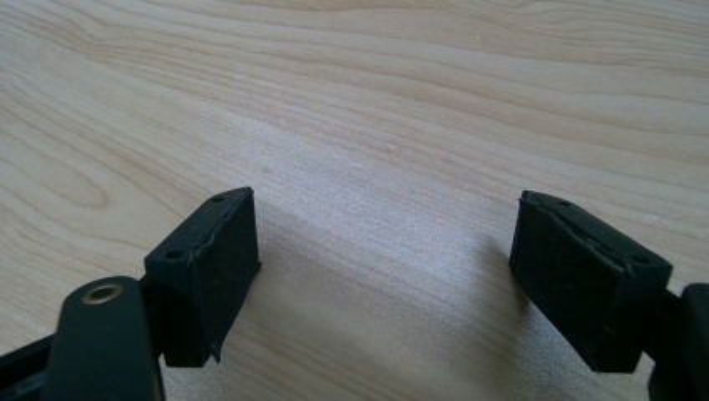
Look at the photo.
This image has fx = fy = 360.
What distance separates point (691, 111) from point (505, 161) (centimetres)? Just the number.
7.5
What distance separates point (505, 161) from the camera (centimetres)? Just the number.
12.0
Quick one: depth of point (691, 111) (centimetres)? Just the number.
13.1
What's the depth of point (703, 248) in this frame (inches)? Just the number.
4.2
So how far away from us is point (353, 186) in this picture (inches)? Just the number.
4.6
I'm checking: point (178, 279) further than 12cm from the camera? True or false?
False
